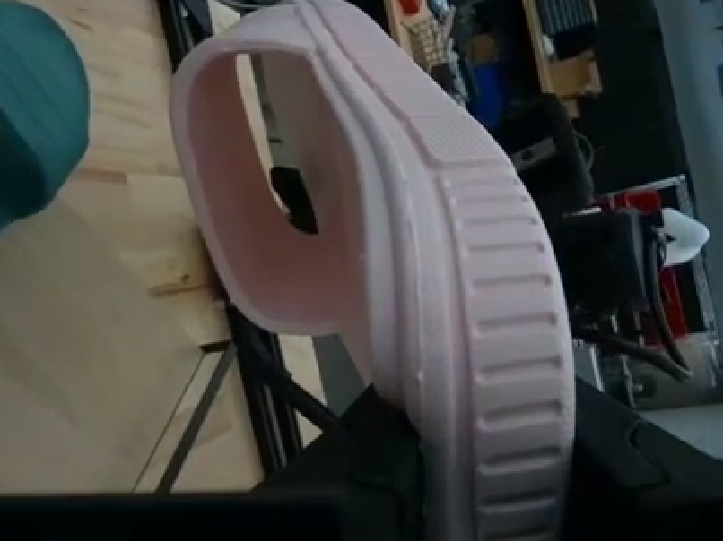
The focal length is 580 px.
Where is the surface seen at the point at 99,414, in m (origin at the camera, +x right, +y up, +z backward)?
(-0.180, -0.100, -0.419)

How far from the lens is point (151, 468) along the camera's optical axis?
1.467ft

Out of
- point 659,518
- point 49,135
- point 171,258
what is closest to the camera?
point 659,518

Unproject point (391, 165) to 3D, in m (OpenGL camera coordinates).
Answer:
(0.005, 0.015, -0.083)

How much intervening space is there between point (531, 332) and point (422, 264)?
17 mm

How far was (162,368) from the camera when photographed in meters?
0.478

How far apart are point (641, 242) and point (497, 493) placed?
31.1cm

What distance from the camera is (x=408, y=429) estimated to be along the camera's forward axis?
7.2 centimetres

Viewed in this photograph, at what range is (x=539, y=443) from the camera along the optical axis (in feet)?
0.231

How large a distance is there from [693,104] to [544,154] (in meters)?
5.245

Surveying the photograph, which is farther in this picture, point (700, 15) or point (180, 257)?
point (700, 15)

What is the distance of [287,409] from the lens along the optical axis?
2.704ft

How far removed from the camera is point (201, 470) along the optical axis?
692 millimetres

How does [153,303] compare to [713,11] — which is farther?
[713,11]

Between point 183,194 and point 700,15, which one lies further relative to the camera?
point 700,15

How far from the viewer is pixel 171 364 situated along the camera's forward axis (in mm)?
486

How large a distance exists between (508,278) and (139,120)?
724 mm

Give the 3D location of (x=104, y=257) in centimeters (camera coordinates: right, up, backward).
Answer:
(-19.0, 1.0, -45.2)

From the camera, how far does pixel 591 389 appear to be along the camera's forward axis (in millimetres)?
82

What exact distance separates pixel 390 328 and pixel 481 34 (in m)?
5.548

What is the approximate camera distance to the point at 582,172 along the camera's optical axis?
0.275 meters

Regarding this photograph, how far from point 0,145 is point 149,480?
25.2 cm

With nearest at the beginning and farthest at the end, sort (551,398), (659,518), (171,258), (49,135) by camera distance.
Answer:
(659,518)
(551,398)
(49,135)
(171,258)
